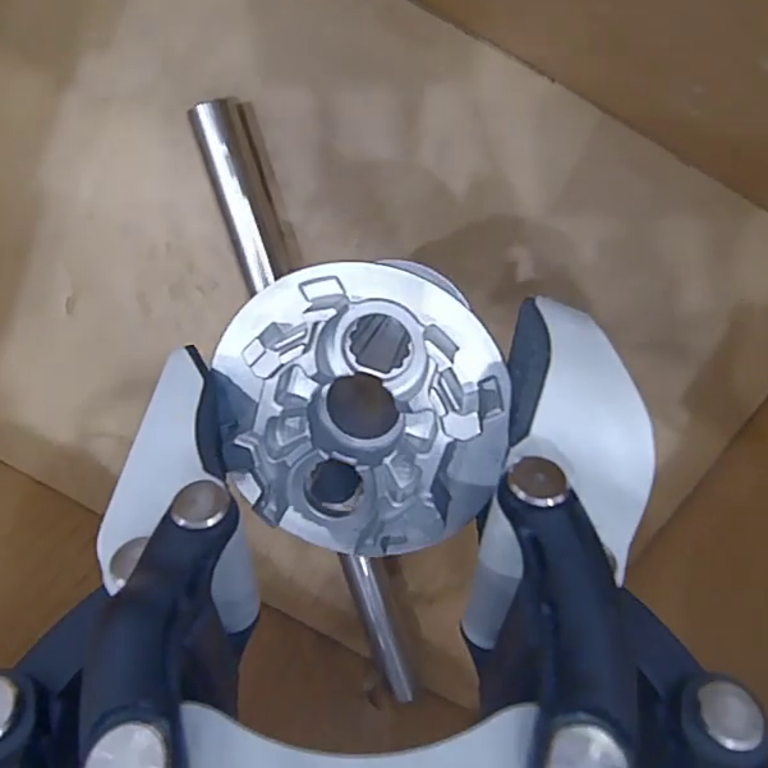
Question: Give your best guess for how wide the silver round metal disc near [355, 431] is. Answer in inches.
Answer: Approximately 1.8 inches

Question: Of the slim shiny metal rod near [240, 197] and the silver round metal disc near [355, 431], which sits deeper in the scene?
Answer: The slim shiny metal rod

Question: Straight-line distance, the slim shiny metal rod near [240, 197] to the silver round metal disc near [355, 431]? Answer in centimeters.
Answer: Approximately 10.8 centimeters

